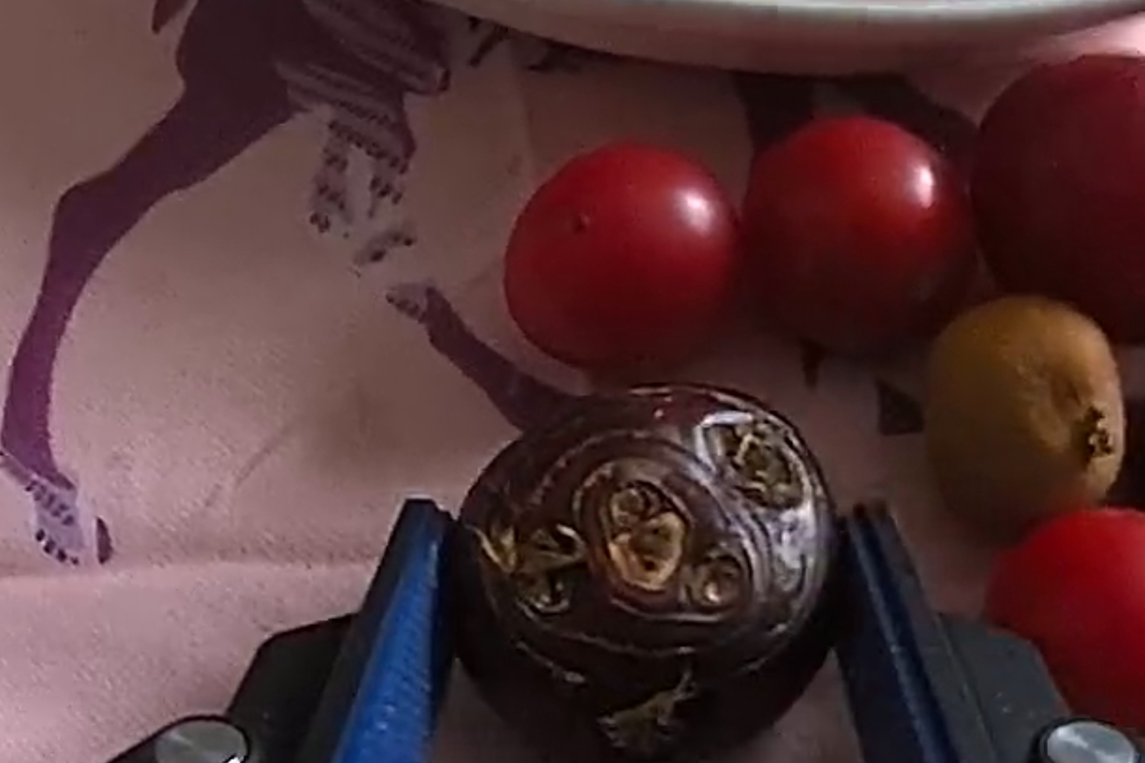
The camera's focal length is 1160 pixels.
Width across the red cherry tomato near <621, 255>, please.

1.1 inches

